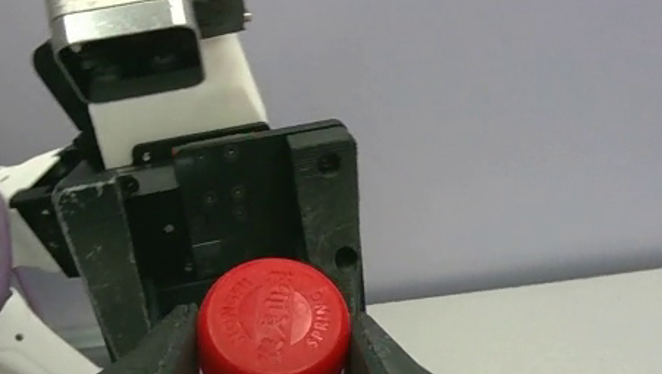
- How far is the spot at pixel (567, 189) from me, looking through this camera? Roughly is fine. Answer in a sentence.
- In this image, the depth of the spot at pixel (567, 189) is roughly 820 mm.
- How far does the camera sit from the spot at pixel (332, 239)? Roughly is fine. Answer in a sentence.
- Along the camera's viewing axis, the spot at pixel (332, 239) is 213 mm out.
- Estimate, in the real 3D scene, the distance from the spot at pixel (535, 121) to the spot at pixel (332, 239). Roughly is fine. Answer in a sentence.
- The spot at pixel (332, 239) lies at a distance from the spot at pixel (535, 121) of about 592 mm.
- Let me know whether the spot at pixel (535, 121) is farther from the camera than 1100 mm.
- No
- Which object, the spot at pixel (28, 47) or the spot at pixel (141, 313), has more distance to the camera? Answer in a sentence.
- Comparing the spot at pixel (28, 47) with the spot at pixel (141, 313), the object at greater depth is the spot at pixel (28, 47).
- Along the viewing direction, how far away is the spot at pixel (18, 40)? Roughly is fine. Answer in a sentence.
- The camera sees the spot at pixel (18, 40) at a depth of 606 mm.
